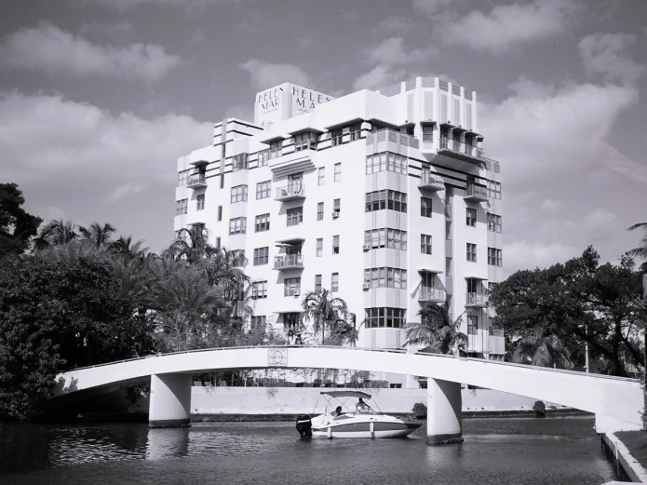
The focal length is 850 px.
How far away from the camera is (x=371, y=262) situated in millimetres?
77065

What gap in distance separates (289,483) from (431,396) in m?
16.2

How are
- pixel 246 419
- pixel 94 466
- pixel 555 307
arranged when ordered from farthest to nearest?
pixel 246 419, pixel 555 307, pixel 94 466

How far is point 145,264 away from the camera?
7526 cm

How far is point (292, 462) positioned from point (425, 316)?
3876 cm

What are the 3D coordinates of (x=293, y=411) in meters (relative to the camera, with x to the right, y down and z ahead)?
(-2.46, 14.01, 70.17)

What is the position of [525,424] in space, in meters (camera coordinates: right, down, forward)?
(16.29, 14.72, 68.12)

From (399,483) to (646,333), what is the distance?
36.1 feet

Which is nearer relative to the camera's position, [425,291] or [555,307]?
[555,307]

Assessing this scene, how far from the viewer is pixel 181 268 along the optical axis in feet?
246

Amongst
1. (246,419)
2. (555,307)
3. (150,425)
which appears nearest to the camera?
(555,307)

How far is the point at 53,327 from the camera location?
188 feet

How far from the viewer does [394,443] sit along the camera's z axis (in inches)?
1939

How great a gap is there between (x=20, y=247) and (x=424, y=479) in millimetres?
57300

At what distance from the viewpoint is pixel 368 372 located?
76.9m

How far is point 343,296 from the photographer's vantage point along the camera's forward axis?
79.4 metres

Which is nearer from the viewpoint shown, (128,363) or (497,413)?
(128,363)

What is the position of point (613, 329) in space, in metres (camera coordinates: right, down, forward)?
(15.71, 4.70, 45.76)

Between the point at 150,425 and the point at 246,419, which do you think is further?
the point at 246,419

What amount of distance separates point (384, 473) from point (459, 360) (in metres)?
10.6

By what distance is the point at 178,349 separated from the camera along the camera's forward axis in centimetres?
6819

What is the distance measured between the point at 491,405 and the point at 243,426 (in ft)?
92.8

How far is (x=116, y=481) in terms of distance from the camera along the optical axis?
3241 cm
